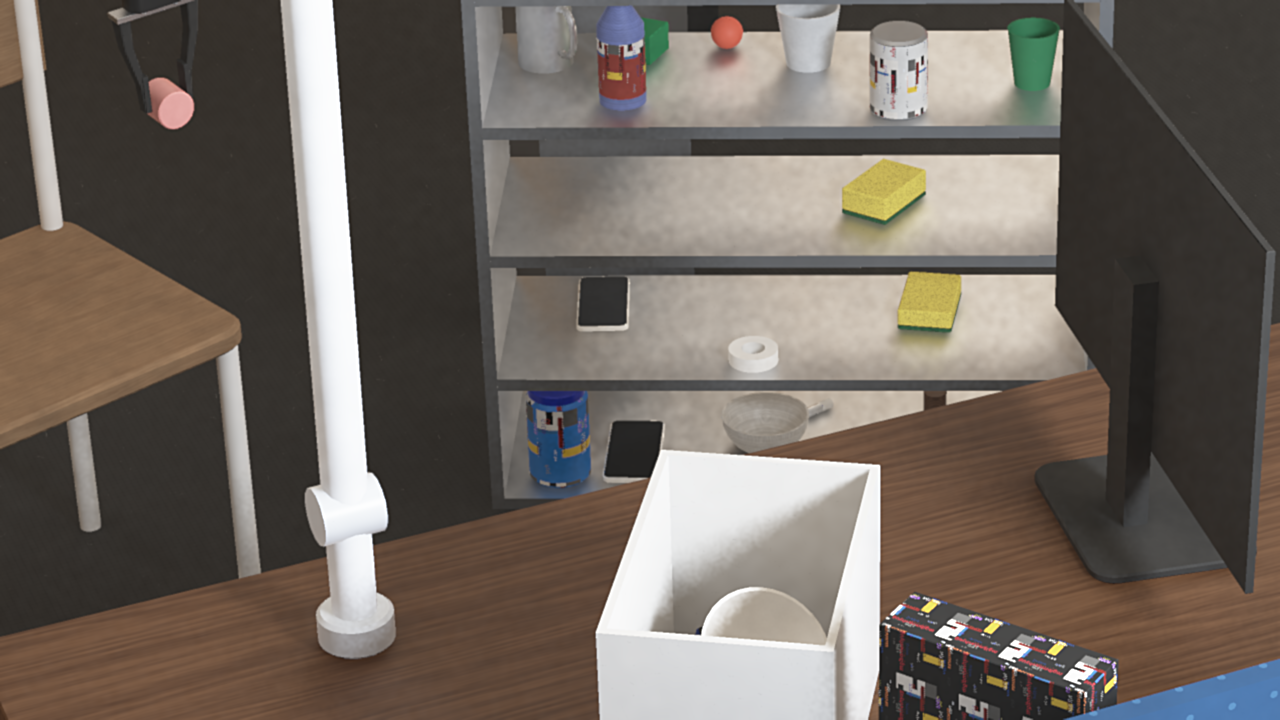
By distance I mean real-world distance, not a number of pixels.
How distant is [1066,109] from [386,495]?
5.105 ft

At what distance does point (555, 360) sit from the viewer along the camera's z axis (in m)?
4.696

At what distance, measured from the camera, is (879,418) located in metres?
4.901

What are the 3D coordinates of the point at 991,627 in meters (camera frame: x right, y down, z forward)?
(0.285, 0.217, 2.824)

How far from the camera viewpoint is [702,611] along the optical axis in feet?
10.632

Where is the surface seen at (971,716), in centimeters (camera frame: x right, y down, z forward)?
(26.8, 28.8, 281.9)

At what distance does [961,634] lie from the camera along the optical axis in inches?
110.88

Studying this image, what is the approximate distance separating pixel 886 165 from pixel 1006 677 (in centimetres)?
196.4

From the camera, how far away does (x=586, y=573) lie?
3.400 metres

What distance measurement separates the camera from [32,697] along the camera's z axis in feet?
10.648

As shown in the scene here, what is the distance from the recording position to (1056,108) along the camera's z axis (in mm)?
4469

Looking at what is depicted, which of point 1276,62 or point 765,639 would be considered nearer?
point 765,639

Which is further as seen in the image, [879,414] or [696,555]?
[879,414]

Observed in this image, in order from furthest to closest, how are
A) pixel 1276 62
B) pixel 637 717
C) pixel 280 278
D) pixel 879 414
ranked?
pixel 1276 62
pixel 280 278
pixel 879 414
pixel 637 717

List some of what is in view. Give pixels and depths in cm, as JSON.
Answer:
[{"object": "monitor", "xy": [1156, 333], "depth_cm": 332.7}]

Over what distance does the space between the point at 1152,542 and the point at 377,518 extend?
0.762 metres

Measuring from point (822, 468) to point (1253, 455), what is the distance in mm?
383

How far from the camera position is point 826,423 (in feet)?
16.056
